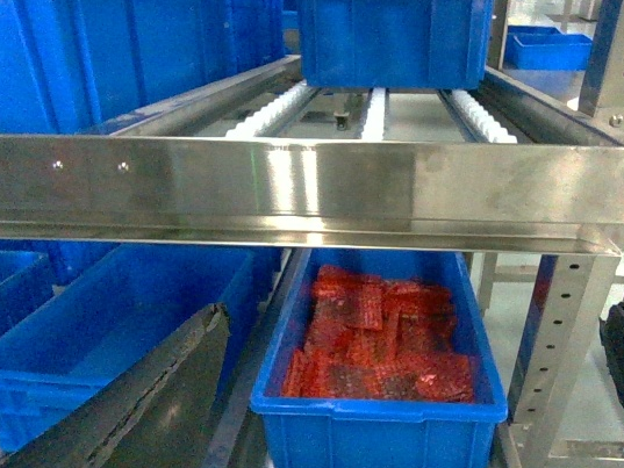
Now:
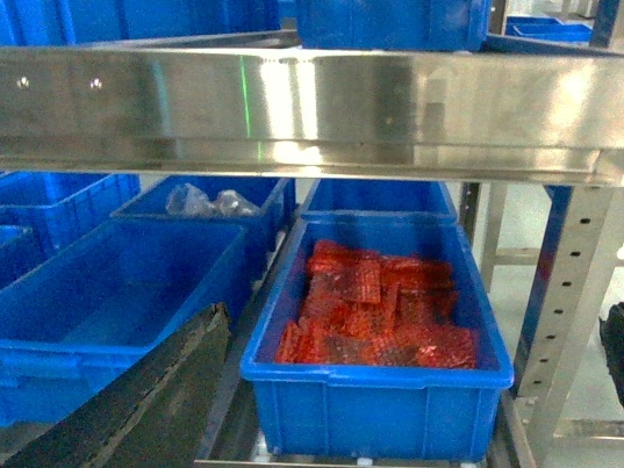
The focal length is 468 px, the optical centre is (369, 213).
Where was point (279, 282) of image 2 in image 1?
[286, 311]
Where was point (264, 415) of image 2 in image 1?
[272, 444]
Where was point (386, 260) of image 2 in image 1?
[388, 285]
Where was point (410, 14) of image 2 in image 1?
[410, 55]
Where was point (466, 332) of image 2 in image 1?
[464, 360]
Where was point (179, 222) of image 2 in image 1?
[187, 247]
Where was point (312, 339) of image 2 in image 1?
[317, 368]
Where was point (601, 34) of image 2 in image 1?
[587, 100]
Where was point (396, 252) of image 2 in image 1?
[397, 276]
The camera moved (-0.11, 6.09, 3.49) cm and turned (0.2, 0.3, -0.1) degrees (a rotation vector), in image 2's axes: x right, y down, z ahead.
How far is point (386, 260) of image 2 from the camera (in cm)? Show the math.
In image 1: (388, 285)
Lens distortion: small
Without the rotation = (388, 285) rotated by (-0.2, -0.3, 0.1) degrees = (385, 287)
Parallax in y = 287 - 260 = 27 px
Pixels from centre = 287 - 213 = 74 px
Depth = (focal length * move down - pixels from centre * move ahead) / parallax = (468 * 6.09 - 74 * 3.49) / 27 = (2850.12 - 258.26) / 27 = 2591.86 / 27 = 96.0 cm
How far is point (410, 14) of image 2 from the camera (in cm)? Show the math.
In image 1: (410, 55)
Lens distortion: small
Without the rotation = (410, 55) rotated by (-0.2, -0.3, 0.1) degrees = (408, 57)
Parallax in y = 57 - 14 = 43 px
Pixels from centre = 57 - 213 = -156 px
Depth = (focal length * move down - pixels from centre * move ahead) / parallax = (468 * 6.09 - (-156) * 3.49) / 43 = (2850.12 - (-544.44)) / 43 = 3394.56 / 43 = 78.9 cm
